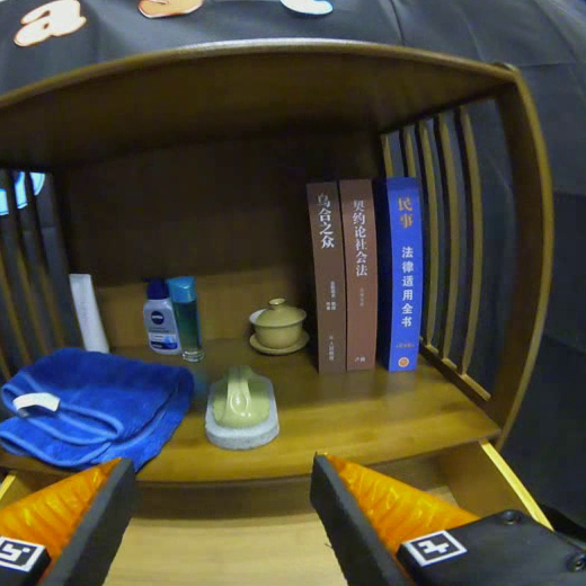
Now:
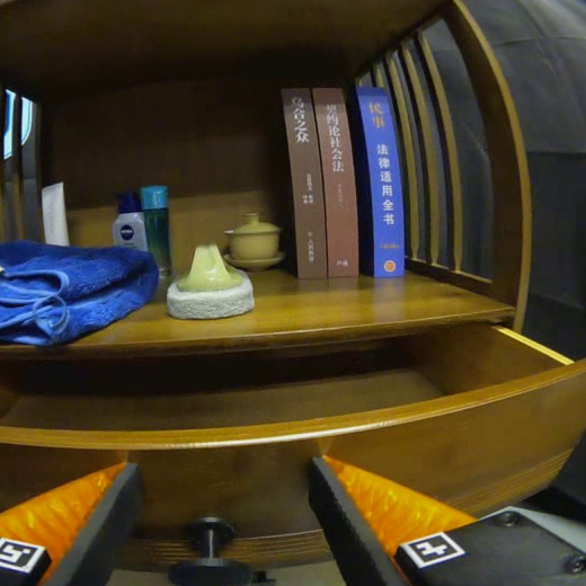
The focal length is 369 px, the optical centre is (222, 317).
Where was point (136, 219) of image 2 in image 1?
[166, 306]
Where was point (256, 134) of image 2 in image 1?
[278, 207]
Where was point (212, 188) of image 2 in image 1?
[237, 265]
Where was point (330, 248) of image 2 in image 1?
[349, 347]
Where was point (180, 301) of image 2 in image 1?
[218, 436]
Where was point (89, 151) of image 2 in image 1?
[110, 224]
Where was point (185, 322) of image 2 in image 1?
[222, 452]
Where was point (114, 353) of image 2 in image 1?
[167, 484]
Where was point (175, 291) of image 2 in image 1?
[212, 422]
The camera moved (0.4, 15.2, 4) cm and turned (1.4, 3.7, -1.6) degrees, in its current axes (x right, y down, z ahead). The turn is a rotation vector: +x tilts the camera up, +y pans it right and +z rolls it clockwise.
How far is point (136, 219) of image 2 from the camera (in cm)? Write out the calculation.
Match in image 1: (166, 306)
Lens distortion: too large to triangulate
Depth by eye ≈ 50.7 cm
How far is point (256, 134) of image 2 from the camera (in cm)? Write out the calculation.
Match in image 1: (278, 207)
Lens distortion: too large to triangulate
Depth by eye ≈ 52.3 cm
